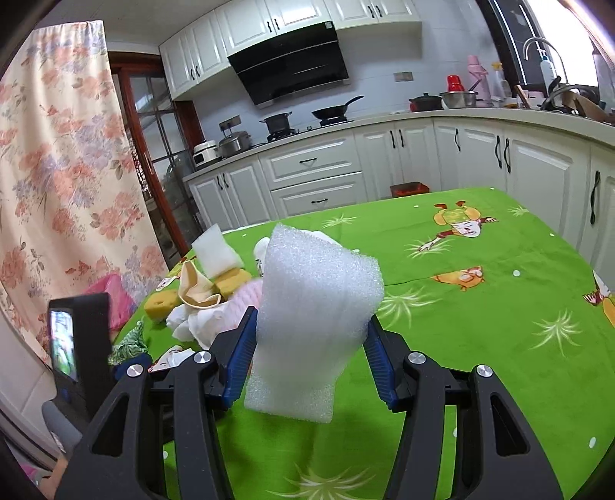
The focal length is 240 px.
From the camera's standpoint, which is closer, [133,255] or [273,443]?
[273,443]

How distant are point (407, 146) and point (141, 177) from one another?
2.162m

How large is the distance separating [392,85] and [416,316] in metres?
2.202

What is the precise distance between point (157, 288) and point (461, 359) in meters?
0.559

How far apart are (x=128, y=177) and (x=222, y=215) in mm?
1387

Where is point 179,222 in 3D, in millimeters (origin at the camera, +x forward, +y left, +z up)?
(2055, 1263, 306)

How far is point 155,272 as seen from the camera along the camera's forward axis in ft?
2.486

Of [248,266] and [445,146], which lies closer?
[248,266]

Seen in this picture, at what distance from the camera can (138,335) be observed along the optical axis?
0.915ft

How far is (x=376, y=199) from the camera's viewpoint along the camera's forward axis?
1699mm

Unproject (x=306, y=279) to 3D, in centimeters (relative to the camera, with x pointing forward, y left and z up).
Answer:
(10.8, 0.1, -1.2)

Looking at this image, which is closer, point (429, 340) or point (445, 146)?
point (429, 340)

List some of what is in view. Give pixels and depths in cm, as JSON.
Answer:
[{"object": "green tablecloth", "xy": [481, 327], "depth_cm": 17.7}, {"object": "white foam sheet", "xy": [319, 300], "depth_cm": 10.7}]

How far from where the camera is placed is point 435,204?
0.424 meters

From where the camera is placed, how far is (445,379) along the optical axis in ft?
0.221

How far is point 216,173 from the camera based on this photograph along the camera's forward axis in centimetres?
182.4

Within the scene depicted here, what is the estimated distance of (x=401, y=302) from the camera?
0.795ft

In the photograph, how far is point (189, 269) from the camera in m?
0.265
